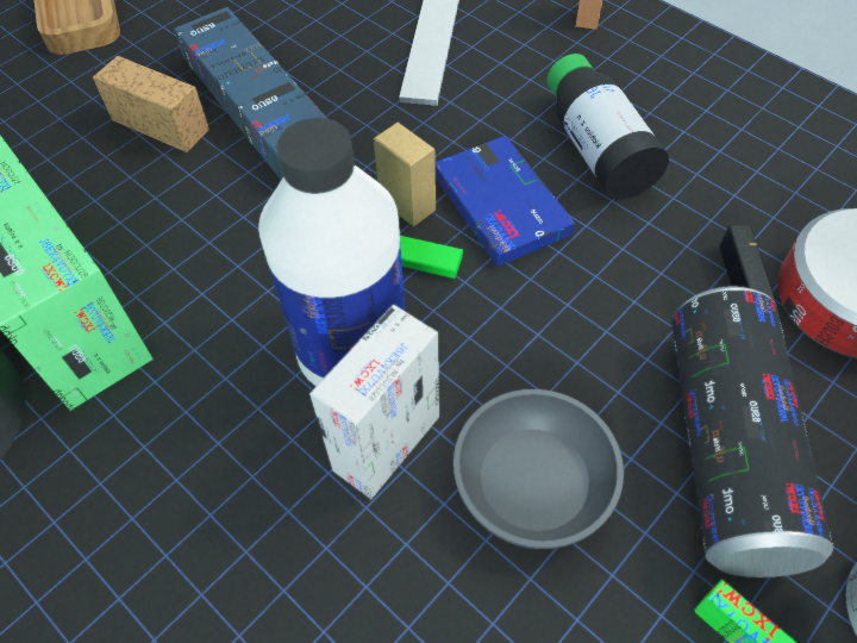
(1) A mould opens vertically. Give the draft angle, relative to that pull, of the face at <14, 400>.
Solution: 2°
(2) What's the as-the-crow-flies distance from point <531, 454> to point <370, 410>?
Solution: 4.4 in
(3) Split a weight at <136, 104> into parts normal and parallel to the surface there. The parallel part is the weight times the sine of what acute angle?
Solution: 90°
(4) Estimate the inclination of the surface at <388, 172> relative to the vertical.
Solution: 0°
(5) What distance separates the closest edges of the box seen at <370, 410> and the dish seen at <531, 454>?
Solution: 0.7 in
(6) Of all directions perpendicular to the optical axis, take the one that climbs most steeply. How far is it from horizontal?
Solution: 33°
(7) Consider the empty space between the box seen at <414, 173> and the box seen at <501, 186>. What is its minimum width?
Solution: 0.5 in
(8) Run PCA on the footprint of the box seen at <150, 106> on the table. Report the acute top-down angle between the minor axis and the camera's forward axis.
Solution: 29°
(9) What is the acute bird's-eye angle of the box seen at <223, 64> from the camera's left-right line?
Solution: 56°
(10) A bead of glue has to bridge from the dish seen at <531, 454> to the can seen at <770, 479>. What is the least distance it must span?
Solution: 1.3 in
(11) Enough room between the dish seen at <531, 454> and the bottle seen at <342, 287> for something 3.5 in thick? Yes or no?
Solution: no
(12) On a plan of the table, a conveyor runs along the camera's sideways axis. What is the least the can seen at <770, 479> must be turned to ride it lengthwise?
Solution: 88°
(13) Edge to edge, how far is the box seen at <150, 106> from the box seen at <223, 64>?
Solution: 0.7 in
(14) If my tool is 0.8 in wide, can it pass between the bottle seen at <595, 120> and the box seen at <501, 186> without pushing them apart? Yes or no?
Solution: yes
